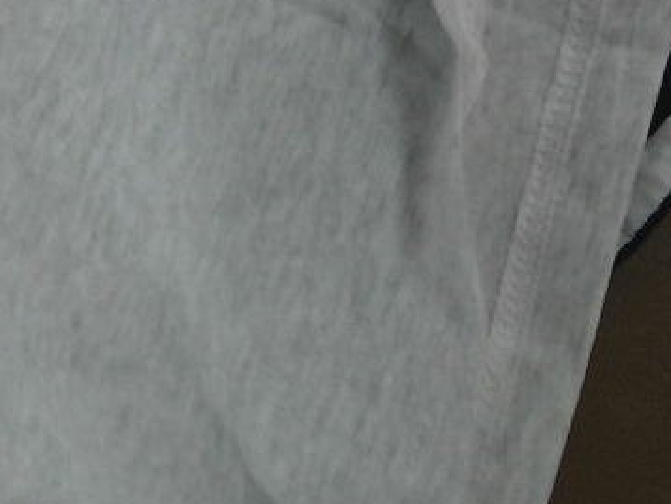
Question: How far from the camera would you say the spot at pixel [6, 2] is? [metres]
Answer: around 0.200 m

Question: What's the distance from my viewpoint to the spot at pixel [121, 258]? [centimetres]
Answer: around 19.6 cm

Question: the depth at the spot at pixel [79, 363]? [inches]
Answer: around 7.8 in

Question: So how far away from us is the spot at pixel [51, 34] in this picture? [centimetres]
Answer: around 19.8 cm

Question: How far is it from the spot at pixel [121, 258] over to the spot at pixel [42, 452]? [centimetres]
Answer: around 4.7 cm

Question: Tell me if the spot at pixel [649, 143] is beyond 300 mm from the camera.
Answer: no

